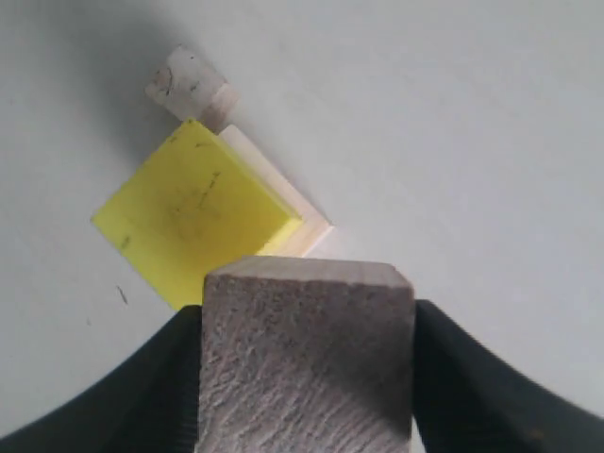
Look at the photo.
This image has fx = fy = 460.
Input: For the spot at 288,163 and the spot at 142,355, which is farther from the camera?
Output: The spot at 288,163.
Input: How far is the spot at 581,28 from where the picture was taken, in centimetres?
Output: Approx. 31.8 cm.
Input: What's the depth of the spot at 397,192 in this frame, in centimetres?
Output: Approx. 32.2 cm.
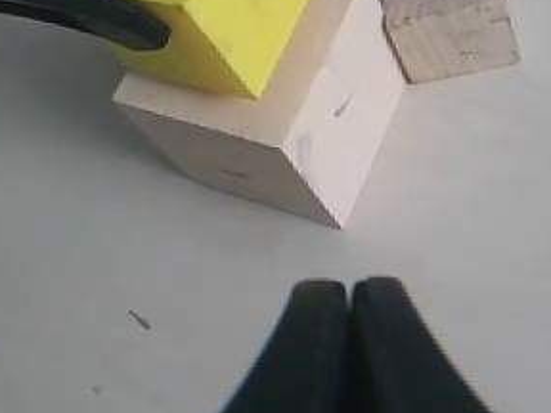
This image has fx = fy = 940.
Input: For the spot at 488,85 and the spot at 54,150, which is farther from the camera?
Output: The spot at 54,150.
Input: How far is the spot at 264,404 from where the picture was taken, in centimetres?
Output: Approx. 8.9 cm.
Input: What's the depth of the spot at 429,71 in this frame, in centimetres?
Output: Approx. 41.4 cm.
